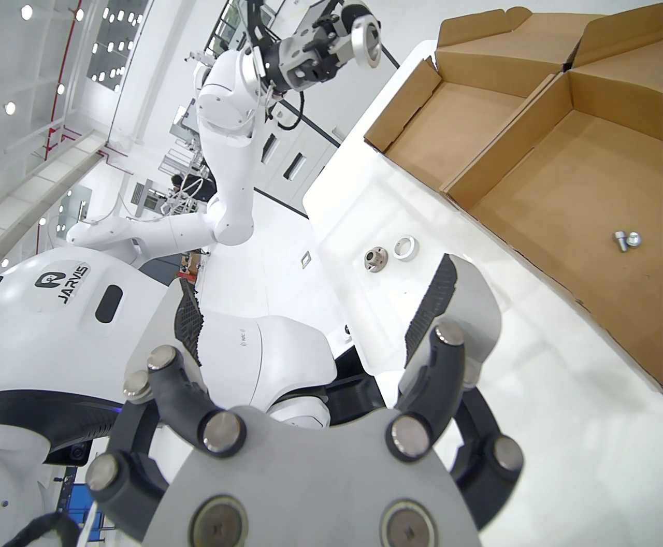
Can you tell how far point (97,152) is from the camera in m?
5.110 m

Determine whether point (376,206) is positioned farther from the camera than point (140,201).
no

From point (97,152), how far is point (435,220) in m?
7.101 m

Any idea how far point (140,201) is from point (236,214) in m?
6.513 m

